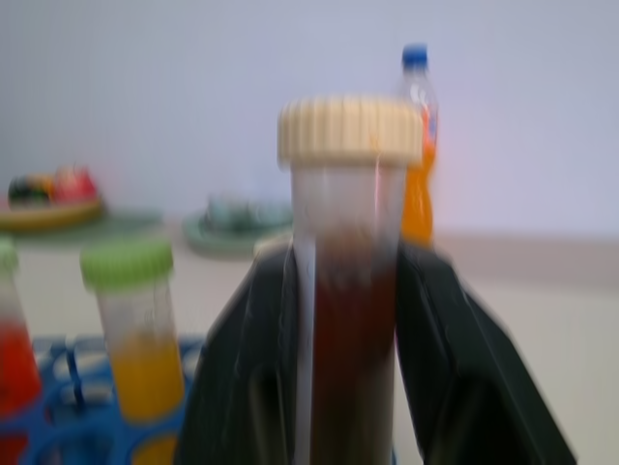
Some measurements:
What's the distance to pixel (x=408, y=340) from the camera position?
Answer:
7.9 centimeters.
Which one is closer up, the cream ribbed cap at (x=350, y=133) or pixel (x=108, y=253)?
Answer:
The cream ribbed cap at (x=350, y=133).
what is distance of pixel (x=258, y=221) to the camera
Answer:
52.3 centimeters.
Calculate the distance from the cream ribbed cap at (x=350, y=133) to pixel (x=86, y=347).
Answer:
21.4 centimeters.
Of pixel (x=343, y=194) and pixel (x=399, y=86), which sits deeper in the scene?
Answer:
Pixel (x=399, y=86).
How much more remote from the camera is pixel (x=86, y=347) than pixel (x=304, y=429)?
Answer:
12.9 centimeters.
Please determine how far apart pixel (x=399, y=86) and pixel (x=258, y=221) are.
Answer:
25.1 centimeters.
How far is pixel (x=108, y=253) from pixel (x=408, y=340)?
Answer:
12.6 centimeters.
